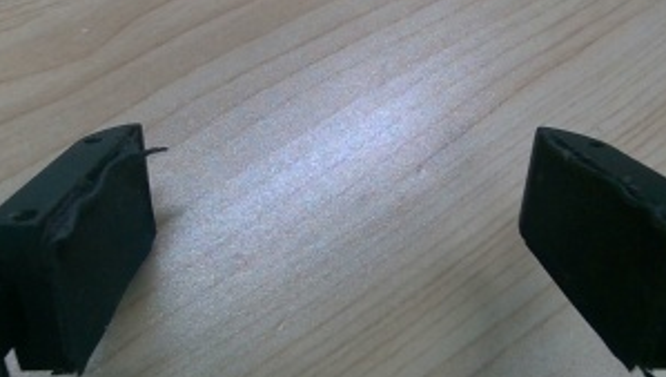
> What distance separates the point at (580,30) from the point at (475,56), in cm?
approximately 4.1 centimetres
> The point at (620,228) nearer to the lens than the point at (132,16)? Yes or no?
yes
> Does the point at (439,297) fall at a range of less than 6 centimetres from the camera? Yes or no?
no
